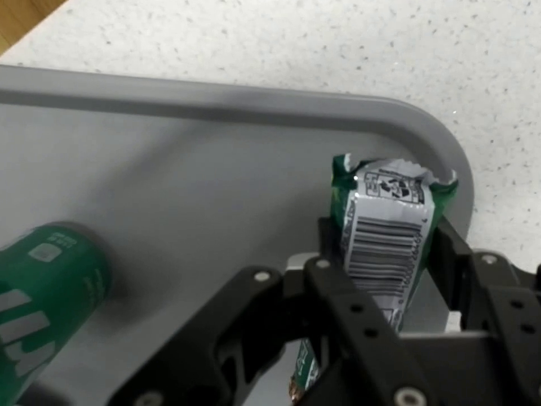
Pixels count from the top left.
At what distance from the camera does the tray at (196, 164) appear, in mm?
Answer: about 225 mm
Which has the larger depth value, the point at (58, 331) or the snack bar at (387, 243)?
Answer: the point at (58, 331)
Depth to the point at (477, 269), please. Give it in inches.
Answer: about 4.5 in
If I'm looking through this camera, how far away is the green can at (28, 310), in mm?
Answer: about 186 mm
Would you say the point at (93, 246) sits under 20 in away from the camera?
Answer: yep
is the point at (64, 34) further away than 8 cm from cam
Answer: yep
